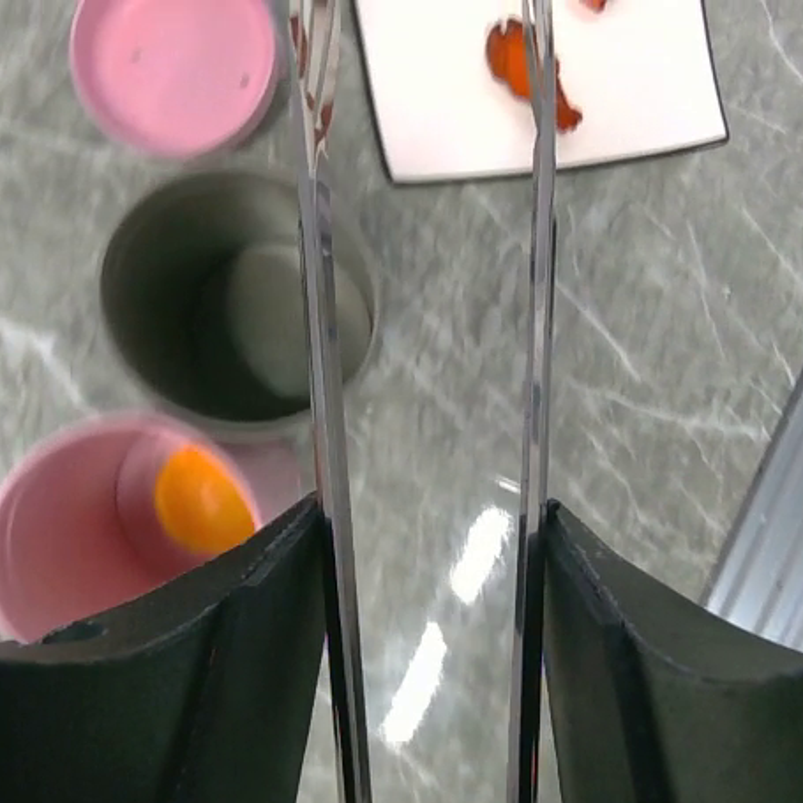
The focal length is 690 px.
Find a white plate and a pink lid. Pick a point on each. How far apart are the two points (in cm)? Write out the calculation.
White plate: at (636, 60), depth ≈ 42.1 cm
Pink lid: at (173, 75), depth ≈ 39.0 cm
Offset across the image ≈ 27.2 cm
Depth offset = 42.1 − 39.0 = 3.1 cm
Distance = √(offset across the image² + depth offset²) = √(27.2² + 3.1²) = 27.4 cm
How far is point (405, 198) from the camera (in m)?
0.420
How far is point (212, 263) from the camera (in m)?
0.389
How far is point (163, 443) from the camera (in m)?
0.401
